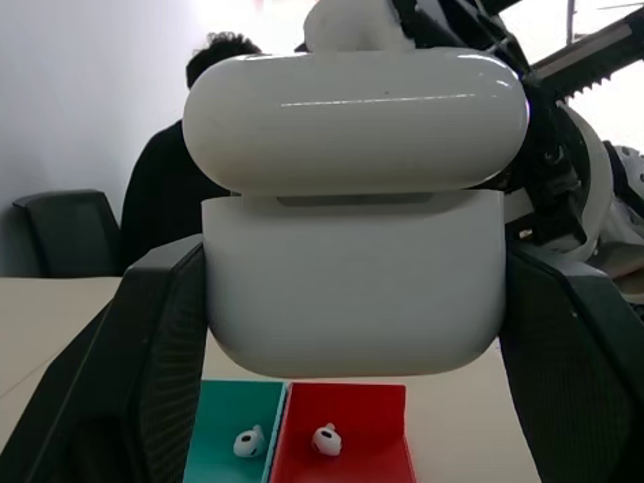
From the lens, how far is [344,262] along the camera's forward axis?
84 mm

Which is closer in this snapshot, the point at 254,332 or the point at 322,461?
the point at 254,332

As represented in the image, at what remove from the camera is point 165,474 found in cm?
7.0

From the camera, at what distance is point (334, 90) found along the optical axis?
75 mm

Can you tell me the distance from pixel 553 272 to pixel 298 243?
0.124ft

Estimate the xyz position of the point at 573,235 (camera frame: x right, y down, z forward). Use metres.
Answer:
(0.077, -0.002, 0.164)

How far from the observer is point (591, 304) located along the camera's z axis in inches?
2.71

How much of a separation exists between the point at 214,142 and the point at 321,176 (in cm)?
1.6

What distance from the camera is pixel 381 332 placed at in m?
0.084

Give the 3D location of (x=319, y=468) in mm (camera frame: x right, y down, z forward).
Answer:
(-2, 130, 311)

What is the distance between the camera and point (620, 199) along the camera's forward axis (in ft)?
0.738

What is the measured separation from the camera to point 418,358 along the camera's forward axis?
0.278ft

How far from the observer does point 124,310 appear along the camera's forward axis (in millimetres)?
70

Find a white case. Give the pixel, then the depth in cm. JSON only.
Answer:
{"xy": [356, 287], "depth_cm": 8.4}

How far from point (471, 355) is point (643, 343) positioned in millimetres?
27

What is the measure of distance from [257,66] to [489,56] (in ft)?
0.114

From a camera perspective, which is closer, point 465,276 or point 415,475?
point 465,276

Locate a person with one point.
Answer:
[161, 194]

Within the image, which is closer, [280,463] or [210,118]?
[210,118]
